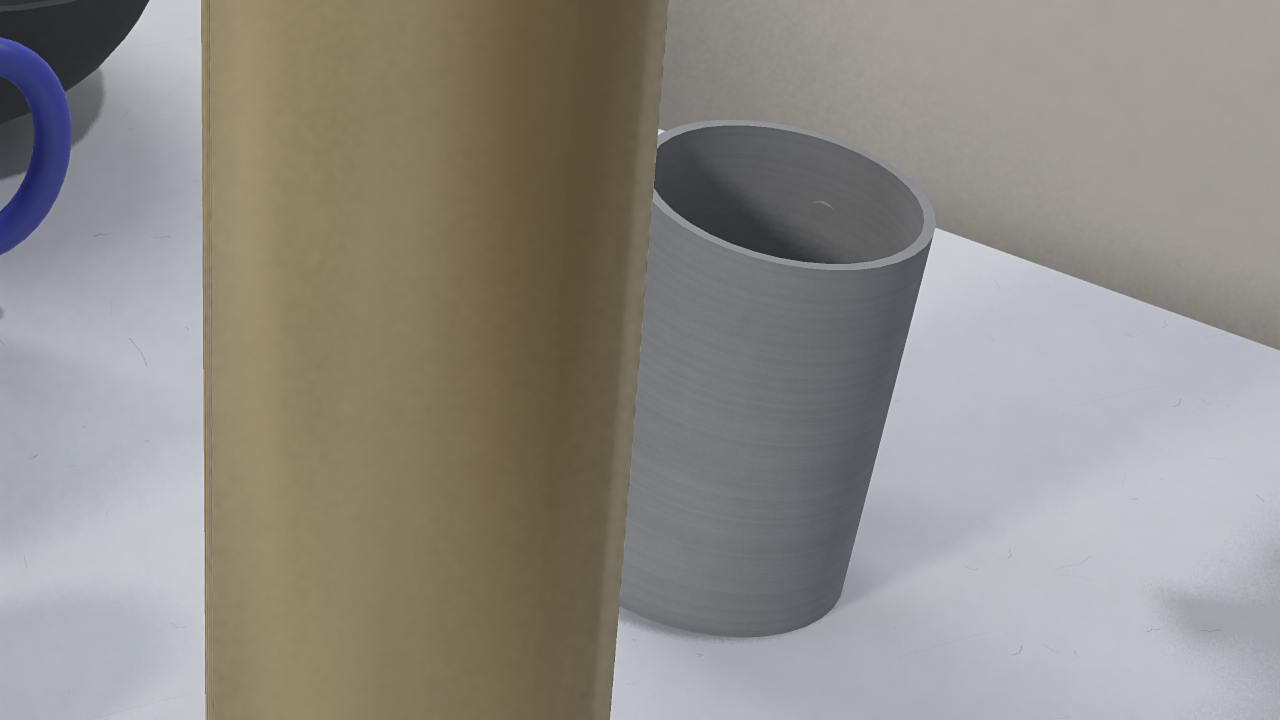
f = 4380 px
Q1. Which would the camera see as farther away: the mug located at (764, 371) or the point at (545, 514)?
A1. The more distant is the mug located at (764, 371).

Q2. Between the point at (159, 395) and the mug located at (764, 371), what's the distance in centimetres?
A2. It comes to 18.0cm.

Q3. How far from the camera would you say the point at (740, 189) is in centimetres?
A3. It's about 112.9cm away.

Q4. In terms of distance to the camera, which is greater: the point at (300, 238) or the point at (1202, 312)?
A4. That would be the point at (1202, 312).

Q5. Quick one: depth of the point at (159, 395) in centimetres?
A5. Its depth is about 116.0cm.

